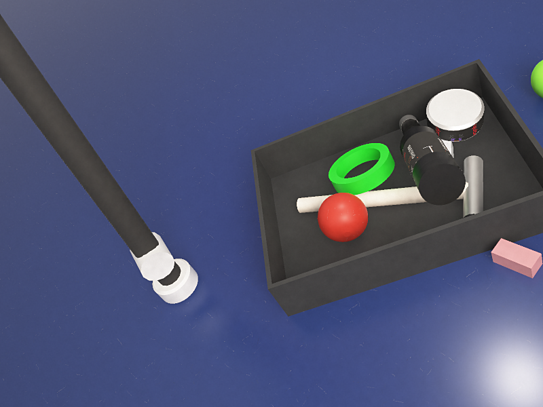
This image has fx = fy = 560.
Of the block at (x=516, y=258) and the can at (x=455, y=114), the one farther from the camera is the can.
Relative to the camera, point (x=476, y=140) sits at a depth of 88.5 centimeters.
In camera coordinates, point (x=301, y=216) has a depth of 93.0 centimeters.
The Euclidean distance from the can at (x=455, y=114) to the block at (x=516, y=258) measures 25.1 centimeters.
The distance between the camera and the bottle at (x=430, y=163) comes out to 73.0 centimeters.
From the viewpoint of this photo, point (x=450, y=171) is 72.2 centimeters away.
